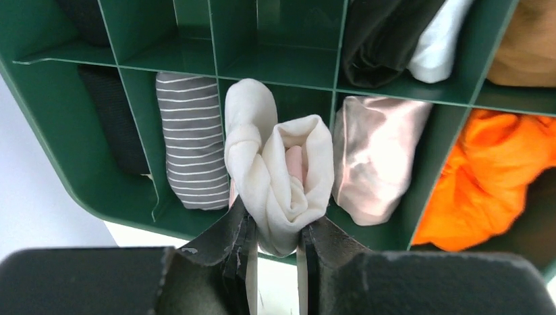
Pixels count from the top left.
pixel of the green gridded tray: (x=94, y=190)
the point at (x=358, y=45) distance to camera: 4.5 inches.
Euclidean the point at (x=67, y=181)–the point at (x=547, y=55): 11.1 inches.
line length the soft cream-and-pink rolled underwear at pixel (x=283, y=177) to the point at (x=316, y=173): 0.6 inches.
